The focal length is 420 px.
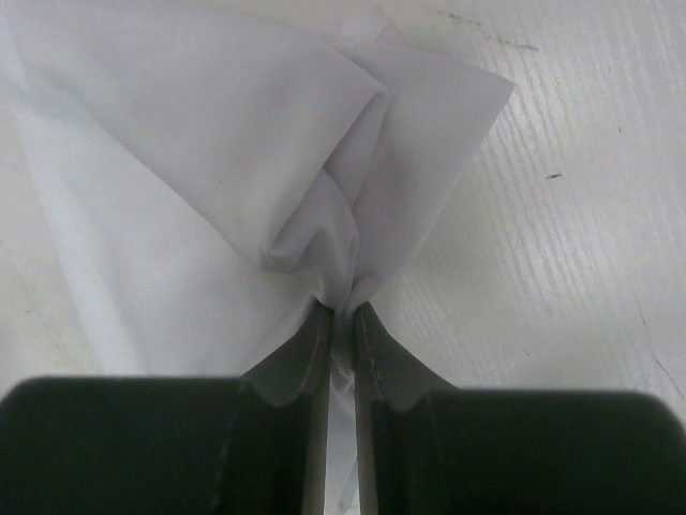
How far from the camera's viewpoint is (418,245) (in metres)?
0.183

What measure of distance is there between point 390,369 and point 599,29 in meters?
0.149

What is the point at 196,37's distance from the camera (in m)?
0.172

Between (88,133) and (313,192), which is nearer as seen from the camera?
(313,192)

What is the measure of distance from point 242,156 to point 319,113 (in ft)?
0.132

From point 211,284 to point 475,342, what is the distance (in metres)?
0.131

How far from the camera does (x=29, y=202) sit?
0.745 ft

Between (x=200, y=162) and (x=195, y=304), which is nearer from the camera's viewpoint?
(x=200, y=162)

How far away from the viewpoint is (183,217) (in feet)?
0.660

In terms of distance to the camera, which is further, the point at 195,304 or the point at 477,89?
the point at 195,304

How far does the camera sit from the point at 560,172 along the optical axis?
16.7cm

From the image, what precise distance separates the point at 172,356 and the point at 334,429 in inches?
3.92

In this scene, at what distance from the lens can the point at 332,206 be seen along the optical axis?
17.7 cm

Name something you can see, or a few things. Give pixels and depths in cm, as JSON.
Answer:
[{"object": "white cloth", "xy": [247, 150], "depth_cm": 18.1}]

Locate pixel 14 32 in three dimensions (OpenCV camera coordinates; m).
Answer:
(-0.151, -0.102, 0.185)

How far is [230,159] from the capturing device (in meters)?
0.184

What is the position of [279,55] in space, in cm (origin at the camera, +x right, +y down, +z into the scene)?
(-2.8, -8.2, 16.6)

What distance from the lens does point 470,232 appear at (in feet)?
0.591
